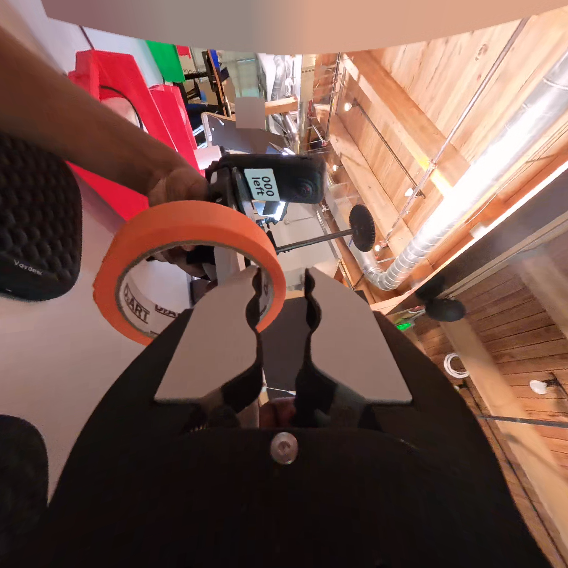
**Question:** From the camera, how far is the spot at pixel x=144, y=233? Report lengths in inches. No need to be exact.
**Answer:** about 4 in

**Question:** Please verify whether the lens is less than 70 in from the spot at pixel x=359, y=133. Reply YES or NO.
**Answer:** NO

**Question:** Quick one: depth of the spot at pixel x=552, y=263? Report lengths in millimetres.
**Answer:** about 2078 mm

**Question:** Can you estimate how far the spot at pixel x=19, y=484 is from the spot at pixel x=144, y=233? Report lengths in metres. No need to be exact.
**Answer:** about 0.21 m

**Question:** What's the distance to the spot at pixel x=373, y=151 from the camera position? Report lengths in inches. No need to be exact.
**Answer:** about 164 in

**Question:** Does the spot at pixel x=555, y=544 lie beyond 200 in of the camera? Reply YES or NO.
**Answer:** NO

